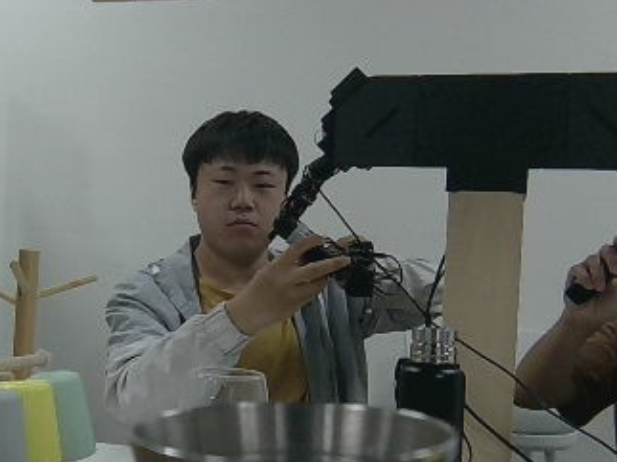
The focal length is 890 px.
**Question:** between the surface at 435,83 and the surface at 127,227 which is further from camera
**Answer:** The surface at 127,227

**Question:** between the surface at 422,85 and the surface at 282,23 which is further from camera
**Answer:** The surface at 282,23

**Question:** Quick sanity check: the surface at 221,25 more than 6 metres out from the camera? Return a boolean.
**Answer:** False

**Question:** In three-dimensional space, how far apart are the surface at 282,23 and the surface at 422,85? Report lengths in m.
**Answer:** 1.5 metres

